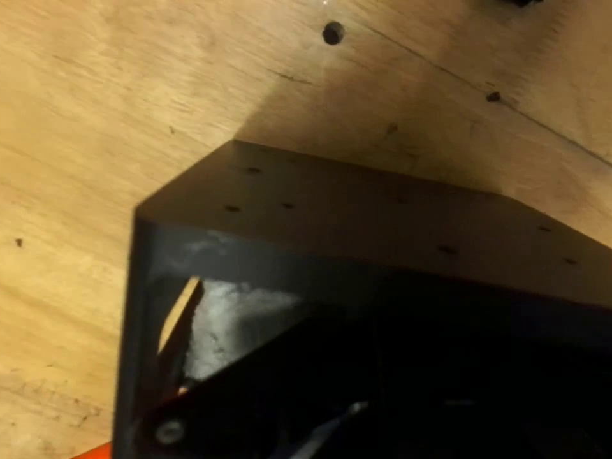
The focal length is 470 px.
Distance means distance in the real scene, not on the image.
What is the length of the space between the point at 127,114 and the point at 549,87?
0.19m

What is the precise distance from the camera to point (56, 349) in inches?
9.76

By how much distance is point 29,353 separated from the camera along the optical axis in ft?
0.81

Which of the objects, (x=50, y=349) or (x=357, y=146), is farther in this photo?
(x=50, y=349)

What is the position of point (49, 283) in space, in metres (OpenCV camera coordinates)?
(-0.130, 0.027, 0.237)

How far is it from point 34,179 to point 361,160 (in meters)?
0.15

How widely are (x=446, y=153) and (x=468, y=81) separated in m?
0.03

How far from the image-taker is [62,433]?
10.33 inches

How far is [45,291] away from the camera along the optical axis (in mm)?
239

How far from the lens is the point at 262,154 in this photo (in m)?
0.19

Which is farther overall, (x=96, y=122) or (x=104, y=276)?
(x=104, y=276)

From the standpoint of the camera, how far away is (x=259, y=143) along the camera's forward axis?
217mm

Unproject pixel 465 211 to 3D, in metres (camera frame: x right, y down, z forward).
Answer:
(0.056, -0.006, 0.166)

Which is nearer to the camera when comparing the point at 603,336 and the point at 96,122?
the point at 603,336

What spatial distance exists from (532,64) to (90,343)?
0.26 m

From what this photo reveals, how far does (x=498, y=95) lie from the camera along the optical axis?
21.0cm

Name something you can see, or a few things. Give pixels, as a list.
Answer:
- towel (236, 325)

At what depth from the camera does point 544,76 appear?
8.17 inches
